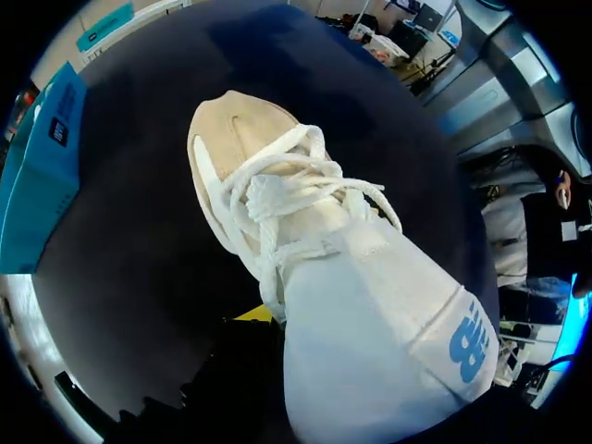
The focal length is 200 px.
In this image, the depth of the surface at (322,77) is roughly 25.3 cm.
The distance from the surface at (322,77) to the surface at (171,211) is 30.3 cm.
Measured from the camera, the surface at (205,287) is 18.7 cm away.
The surface at (192,246) has a depth from the camera of 19.0 cm.
The surface at (171,211) appears at a camera distance of 19.0 cm.
From the viewpoint of this photo, the surface at (192,298) is 18.2 cm away.
The surface at (169,241) has a depth from the camera of 18.5 cm.
